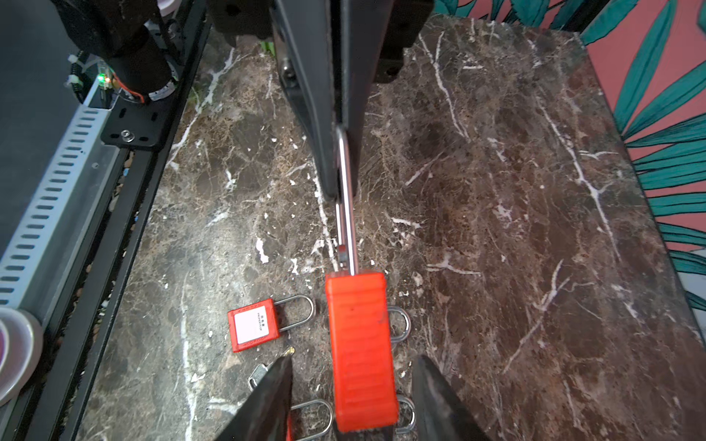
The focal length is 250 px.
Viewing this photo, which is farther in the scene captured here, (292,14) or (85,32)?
(85,32)

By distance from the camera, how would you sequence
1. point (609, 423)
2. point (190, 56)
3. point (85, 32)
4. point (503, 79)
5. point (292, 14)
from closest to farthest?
point (292, 14) → point (85, 32) → point (609, 423) → point (190, 56) → point (503, 79)

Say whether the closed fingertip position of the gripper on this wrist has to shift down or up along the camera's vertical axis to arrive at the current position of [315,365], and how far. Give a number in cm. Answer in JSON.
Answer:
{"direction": "down", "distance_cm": 8.8}

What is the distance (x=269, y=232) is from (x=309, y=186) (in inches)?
3.05

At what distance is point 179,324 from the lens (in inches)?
10.43

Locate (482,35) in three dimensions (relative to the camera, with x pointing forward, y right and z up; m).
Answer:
(0.480, 0.256, 0.347)

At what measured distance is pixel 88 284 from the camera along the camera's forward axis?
26.9 centimetres

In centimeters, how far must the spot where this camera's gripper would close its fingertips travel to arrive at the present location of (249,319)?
19.5

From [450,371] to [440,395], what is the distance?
0.251m

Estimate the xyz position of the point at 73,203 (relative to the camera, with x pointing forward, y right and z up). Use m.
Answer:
(0.291, -0.324, 0.026)

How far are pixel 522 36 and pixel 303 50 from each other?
0.610 metres

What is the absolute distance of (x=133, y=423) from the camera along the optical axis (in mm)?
234

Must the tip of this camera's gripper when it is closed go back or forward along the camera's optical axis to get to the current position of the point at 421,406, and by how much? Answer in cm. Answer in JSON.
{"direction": "back", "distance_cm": 2.1}

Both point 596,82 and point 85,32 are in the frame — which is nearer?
point 85,32

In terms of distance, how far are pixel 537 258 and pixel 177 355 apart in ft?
1.461

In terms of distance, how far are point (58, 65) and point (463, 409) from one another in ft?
1.925

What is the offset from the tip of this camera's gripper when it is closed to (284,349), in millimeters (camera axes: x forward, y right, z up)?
(174, -69, -73)

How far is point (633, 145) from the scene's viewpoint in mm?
439

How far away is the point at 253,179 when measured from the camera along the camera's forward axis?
329 millimetres

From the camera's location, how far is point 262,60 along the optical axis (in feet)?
1.309

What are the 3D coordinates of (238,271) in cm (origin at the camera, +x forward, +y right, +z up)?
(28.9, -13.0, -4.8)

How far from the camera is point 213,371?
10.00 inches

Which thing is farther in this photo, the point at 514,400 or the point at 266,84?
the point at 266,84

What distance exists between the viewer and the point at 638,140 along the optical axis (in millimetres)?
434

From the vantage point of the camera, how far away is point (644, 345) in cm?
31.0

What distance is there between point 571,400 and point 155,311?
0.471 meters

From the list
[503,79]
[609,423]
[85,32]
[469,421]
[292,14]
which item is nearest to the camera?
[469,421]
